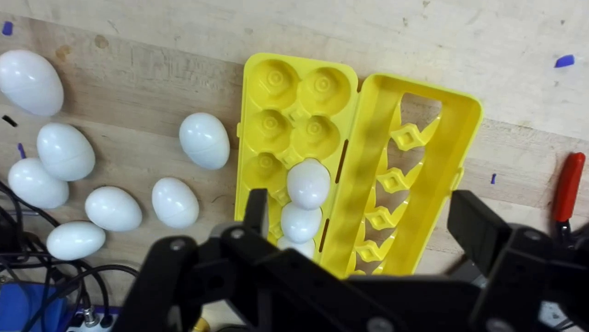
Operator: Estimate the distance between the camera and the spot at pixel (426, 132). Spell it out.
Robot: thirty-one centimetres
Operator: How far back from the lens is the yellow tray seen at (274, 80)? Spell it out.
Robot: thirty-two centimetres
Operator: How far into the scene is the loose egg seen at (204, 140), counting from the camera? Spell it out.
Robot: thirty-two centimetres
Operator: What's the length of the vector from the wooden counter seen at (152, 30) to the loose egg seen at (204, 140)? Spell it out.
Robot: eleven centimetres
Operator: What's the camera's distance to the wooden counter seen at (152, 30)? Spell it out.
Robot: thirty-one centimetres
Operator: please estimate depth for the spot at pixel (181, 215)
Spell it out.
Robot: thirty-seven centimetres
